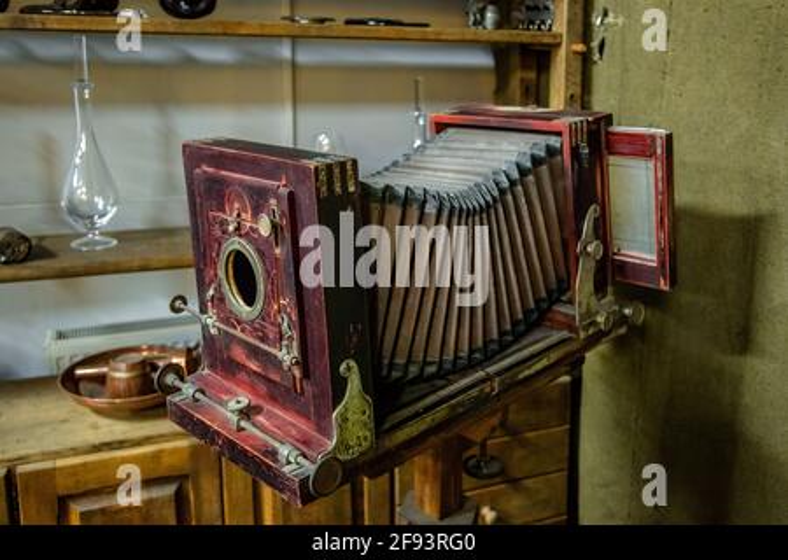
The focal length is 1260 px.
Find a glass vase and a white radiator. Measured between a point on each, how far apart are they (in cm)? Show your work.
Glass vase: pixel (88, 175), depth ≈ 203.7 cm
White radiator: pixel (118, 338), depth ≈ 220.9 cm
Difference across the image ≈ 27.1 cm
Depth difference = 220.9 - 203.7 = 17.2 cm
Total distance = √(difference across the image² + depth difference²) = √(27.1² + 17.2²) = 32.1 cm
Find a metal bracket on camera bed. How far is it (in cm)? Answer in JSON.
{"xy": [587, 291], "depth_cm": 177.4}
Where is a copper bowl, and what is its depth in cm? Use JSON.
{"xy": [97, 370], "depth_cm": 206.2}
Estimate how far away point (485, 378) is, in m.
1.64
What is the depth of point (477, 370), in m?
1.66
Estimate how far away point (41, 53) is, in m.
2.10
